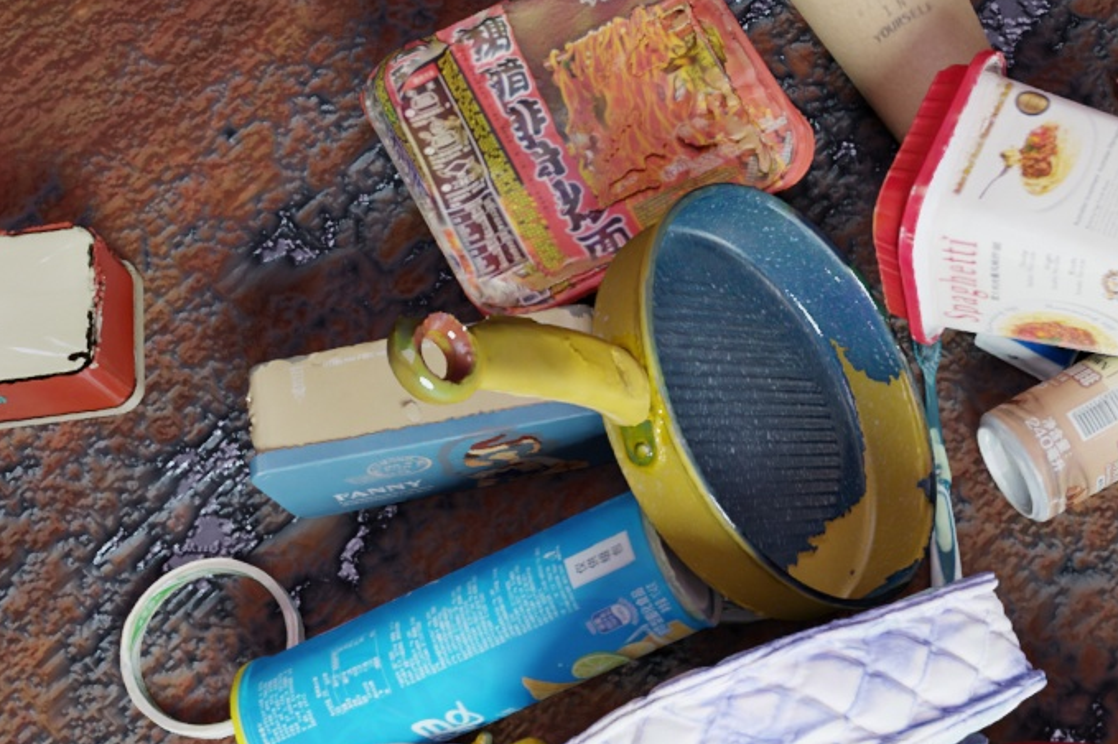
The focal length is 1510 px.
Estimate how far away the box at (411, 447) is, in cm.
71.7
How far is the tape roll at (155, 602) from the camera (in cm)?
72.5
